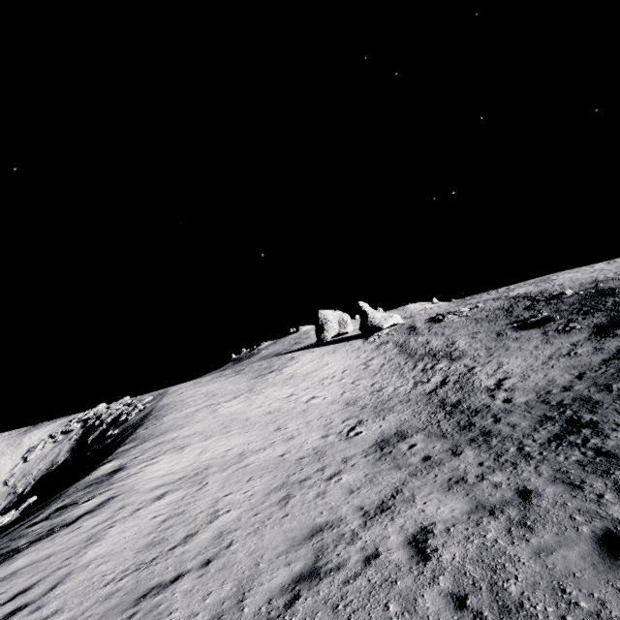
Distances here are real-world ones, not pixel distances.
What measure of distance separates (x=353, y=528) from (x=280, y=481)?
5219mm

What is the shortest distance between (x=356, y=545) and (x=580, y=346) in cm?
2253

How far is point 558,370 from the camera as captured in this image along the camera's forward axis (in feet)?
59.7

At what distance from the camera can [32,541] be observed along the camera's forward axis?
1127 centimetres

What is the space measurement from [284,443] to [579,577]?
14808 mm

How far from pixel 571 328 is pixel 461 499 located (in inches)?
965

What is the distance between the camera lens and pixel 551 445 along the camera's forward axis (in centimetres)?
977

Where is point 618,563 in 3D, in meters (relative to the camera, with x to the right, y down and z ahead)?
(4.72, 3.87, 4.74)

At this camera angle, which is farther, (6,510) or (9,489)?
(9,489)

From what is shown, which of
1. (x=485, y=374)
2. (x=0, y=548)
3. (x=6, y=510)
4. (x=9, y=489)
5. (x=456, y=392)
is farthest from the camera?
(x=9, y=489)

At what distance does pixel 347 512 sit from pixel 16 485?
57.0m

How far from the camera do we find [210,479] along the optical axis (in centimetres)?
1402

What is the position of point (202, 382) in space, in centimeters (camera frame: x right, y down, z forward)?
(-1611, 1086, 4666)

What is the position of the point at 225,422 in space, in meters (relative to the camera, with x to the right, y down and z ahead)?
(-6.80, 9.06, 24.88)

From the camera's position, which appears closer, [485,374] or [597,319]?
[485,374]

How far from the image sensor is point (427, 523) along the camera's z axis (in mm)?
7188

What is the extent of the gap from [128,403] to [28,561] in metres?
41.8

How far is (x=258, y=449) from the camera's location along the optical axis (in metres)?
17.4

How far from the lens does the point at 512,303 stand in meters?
39.4

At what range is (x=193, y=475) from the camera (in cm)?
1489

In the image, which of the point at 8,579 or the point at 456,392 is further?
the point at 456,392

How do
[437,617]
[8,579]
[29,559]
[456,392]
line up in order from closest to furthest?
[437,617], [8,579], [29,559], [456,392]

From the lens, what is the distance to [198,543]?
8695mm
